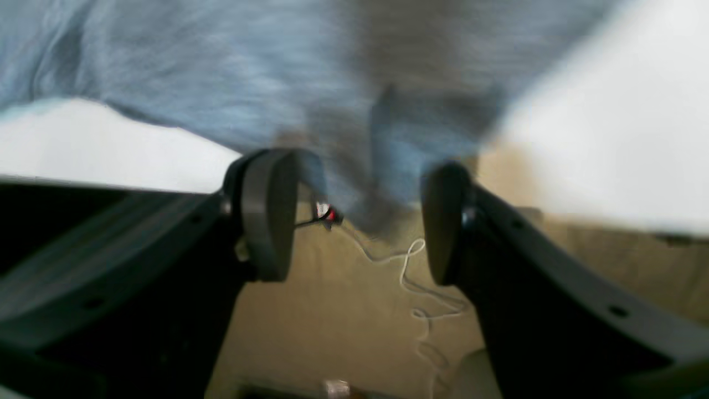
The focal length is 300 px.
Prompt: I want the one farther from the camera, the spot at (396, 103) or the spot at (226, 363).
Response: The spot at (226, 363)

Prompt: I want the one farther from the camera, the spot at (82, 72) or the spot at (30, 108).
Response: The spot at (30, 108)

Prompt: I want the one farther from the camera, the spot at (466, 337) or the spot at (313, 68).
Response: The spot at (466, 337)

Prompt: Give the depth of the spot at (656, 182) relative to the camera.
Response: 12.6 cm

